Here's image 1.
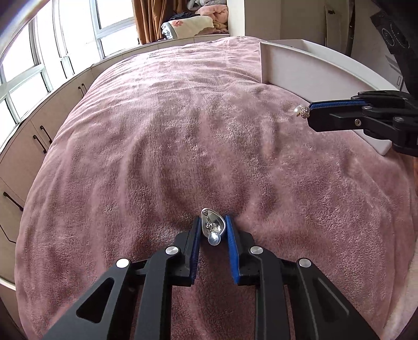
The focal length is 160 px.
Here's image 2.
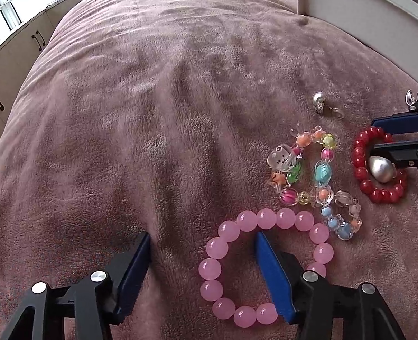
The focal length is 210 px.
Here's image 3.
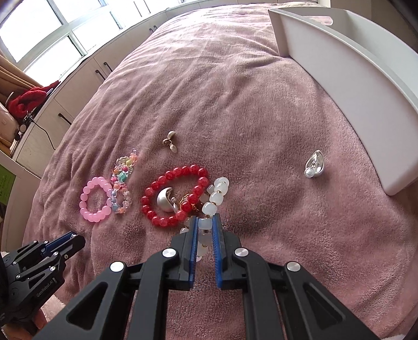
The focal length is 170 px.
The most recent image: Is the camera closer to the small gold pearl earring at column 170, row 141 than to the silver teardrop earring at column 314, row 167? No.
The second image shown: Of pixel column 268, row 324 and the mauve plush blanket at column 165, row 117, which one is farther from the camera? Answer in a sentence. I think the mauve plush blanket at column 165, row 117.
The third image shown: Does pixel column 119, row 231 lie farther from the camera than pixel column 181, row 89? No.
